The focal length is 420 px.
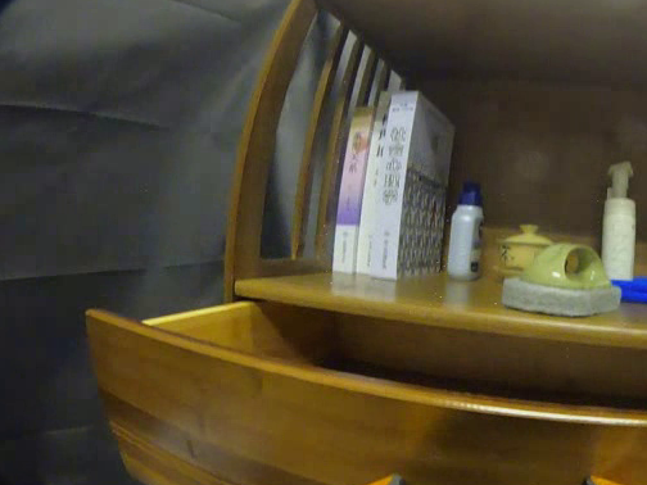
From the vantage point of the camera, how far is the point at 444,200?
1.919 feet

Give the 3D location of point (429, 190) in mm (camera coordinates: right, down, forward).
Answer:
(131, -77, 522)

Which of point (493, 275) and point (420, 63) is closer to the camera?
point (493, 275)

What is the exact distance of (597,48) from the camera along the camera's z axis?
40.7cm

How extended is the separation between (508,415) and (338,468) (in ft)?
0.241

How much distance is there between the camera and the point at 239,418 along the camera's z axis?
16.7 centimetres

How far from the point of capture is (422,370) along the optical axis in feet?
1.372

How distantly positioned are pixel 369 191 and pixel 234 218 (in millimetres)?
185

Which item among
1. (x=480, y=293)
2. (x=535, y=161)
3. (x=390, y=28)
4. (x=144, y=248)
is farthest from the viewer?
(x=144, y=248)

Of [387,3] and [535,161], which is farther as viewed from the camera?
[535,161]

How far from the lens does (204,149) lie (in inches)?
38.24

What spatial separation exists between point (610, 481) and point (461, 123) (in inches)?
24.88

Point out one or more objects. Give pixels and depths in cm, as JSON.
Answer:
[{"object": "small white bottle", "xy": [465, 232], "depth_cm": 47.8}, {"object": "pump bottle", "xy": [618, 222], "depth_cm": 42.6}]

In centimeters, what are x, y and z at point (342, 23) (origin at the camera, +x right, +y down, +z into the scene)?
(-1.0, -31.5, 47.1)

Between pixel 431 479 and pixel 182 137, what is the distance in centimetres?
96.7

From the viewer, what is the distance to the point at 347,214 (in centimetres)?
50.9

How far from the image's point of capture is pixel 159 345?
0.195 metres

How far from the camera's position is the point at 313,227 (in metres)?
0.494
